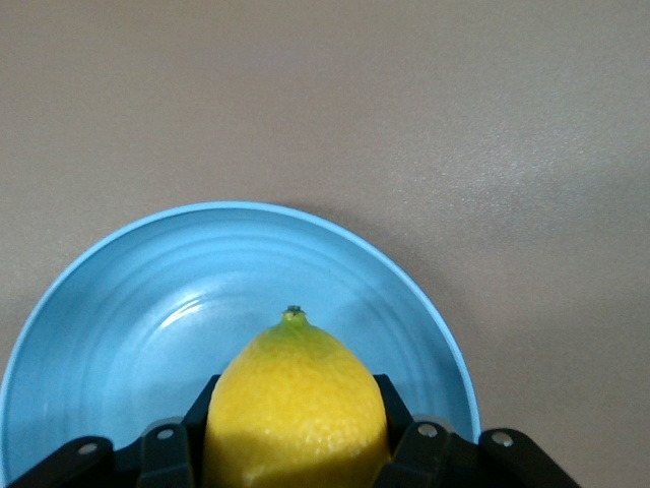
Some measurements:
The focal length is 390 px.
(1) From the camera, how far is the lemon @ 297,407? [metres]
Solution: About 0.107 metres from the camera.
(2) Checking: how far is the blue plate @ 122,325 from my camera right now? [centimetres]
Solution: Roughly 17.8 centimetres from the viewpoint.
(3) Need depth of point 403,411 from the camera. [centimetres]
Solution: Approximately 12.6 centimetres.
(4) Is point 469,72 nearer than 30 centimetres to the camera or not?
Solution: Yep.
